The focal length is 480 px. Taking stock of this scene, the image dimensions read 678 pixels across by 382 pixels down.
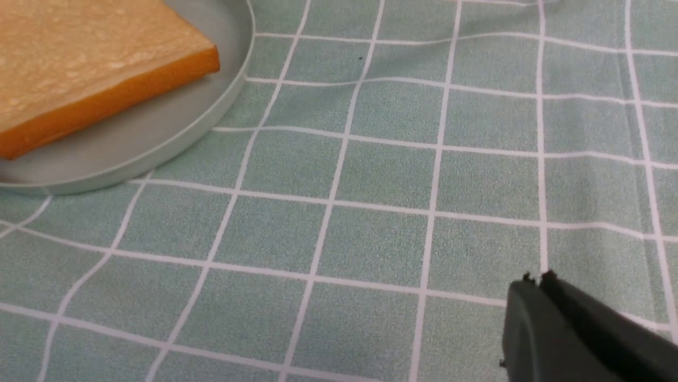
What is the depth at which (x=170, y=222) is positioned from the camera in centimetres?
23.6

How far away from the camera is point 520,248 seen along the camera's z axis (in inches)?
8.25

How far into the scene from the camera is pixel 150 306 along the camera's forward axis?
0.212 meters

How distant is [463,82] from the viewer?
0.265m

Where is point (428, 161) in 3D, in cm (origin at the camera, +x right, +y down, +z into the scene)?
(4.0, -1.9, 24.0)

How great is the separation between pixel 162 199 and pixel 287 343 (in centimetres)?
10.1

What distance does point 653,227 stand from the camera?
20.9cm

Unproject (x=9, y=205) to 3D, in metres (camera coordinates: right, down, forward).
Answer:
(-0.175, 0.003, 0.247)

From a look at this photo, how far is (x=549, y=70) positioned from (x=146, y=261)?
230 millimetres

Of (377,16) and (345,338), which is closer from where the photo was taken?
(345,338)

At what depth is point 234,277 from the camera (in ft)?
0.710

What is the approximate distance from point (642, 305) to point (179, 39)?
25.6 cm

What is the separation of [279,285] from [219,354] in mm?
37

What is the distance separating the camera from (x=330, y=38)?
303 millimetres

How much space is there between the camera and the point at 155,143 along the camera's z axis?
259 millimetres

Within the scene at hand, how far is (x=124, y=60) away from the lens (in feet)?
0.824

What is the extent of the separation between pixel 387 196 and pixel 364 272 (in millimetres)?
42

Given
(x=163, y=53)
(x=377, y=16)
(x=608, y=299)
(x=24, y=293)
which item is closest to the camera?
(x=608, y=299)

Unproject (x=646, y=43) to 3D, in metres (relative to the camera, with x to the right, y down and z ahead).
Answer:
(0.165, -0.087, 0.268)

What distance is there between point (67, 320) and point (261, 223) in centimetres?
9.3

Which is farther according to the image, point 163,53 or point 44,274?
point 163,53

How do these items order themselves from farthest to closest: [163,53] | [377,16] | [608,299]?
[377,16]
[163,53]
[608,299]

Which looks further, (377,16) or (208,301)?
(377,16)
